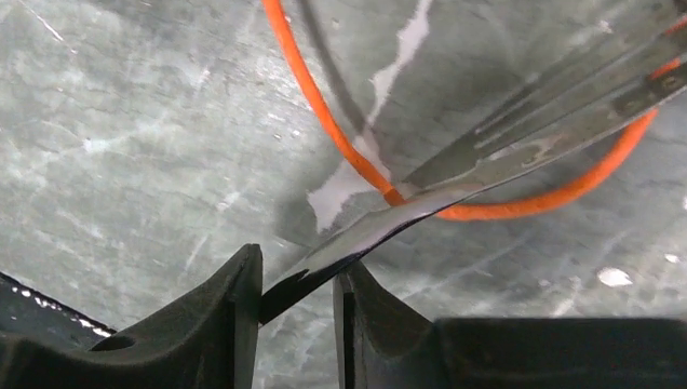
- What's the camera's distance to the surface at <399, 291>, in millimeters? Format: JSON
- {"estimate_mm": 161}
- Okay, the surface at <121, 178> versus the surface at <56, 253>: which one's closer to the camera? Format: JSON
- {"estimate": "surface at <121, 178>"}
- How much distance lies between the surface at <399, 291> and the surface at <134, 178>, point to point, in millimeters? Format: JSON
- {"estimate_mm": 101}
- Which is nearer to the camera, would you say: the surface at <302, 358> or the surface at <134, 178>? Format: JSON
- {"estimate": "surface at <134, 178>"}
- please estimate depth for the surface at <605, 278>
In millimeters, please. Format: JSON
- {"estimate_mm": 141}
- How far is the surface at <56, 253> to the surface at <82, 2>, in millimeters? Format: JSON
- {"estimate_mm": 110}
